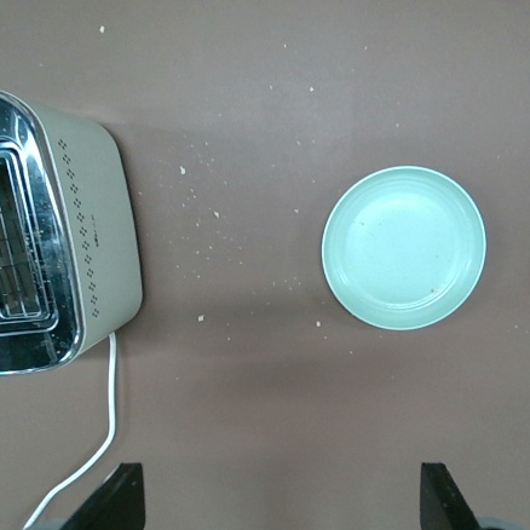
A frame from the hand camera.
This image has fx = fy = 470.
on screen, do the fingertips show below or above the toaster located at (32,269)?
The fingertips appear below the toaster located at (32,269) in the 2D image.
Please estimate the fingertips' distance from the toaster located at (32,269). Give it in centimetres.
Close to 35.4 centimetres.
